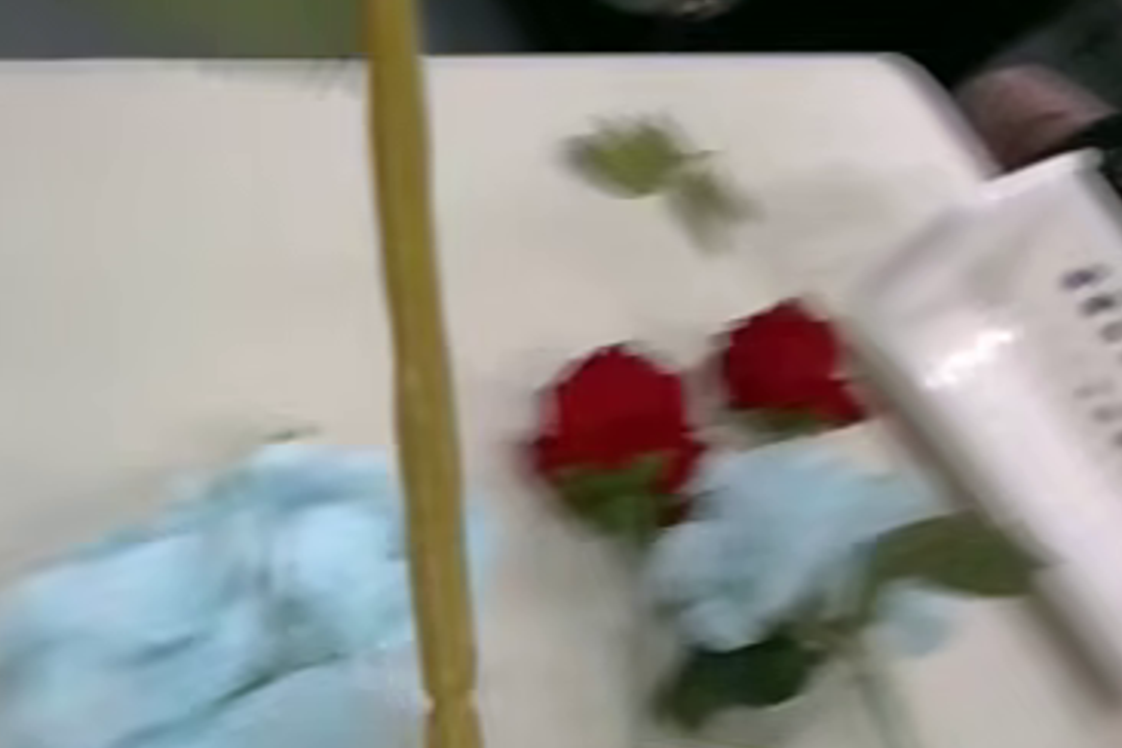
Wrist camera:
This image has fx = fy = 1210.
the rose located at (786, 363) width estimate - 68 millimeters
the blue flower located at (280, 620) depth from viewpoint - 351 millimeters
